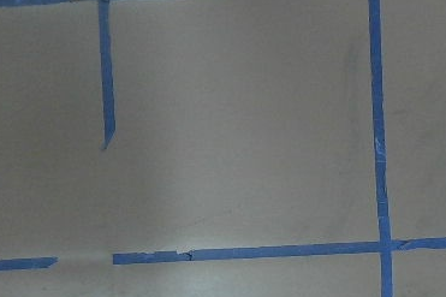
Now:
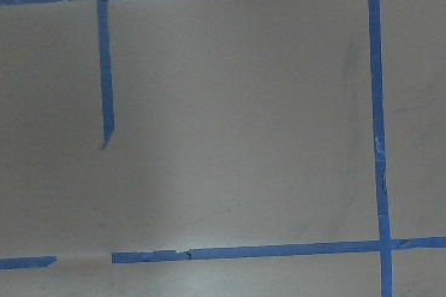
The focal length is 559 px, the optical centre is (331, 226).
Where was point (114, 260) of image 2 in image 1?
[115, 261]
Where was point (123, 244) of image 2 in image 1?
[123, 245]
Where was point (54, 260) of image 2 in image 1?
[55, 261]
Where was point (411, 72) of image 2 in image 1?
[411, 74]
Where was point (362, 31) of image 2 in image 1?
[362, 33]
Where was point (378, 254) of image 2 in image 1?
[378, 255]
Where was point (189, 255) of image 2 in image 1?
[189, 256]
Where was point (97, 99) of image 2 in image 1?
[98, 100]
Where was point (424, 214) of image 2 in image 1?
[424, 215]
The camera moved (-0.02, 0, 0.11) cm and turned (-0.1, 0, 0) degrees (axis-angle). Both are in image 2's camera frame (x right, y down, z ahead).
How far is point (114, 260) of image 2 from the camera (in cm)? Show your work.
Match in image 1: (115, 261)
Lens distortion: small
Without the rotation = (115, 261) rotated by (0.1, 0, 0) degrees = (115, 260)
Parallax in x = 115 - 114 = 1 px, too small to triangulate
Depth by eye ≈ 51.2 cm
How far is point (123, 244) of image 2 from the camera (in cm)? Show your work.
Match in image 1: (123, 245)
Lens distortion: small
Without the rotation = (123, 245) rotated by (0.1, 0, 0) degrees = (123, 244)
Parallax in x = 123 - 123 = 0 px, too small to triangulate
Depth by eye ≈ 51.1 cm
